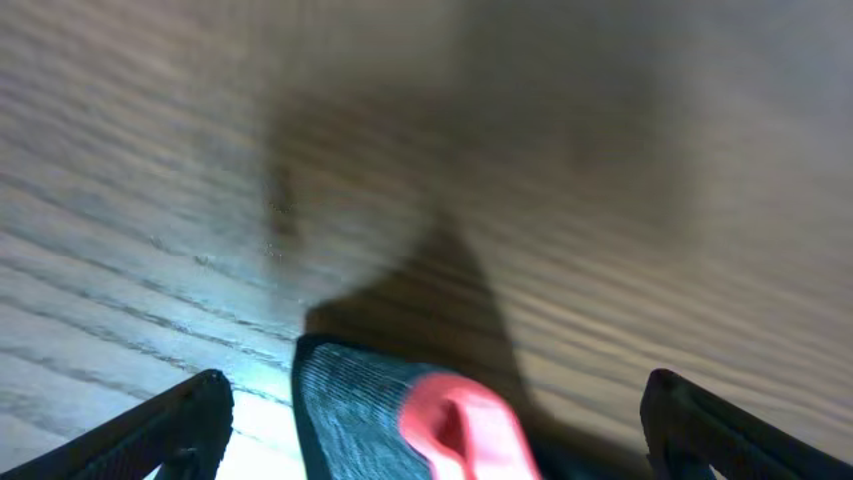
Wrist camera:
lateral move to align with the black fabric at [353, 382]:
20 mm to the left
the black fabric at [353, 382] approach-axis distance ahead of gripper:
19 mm
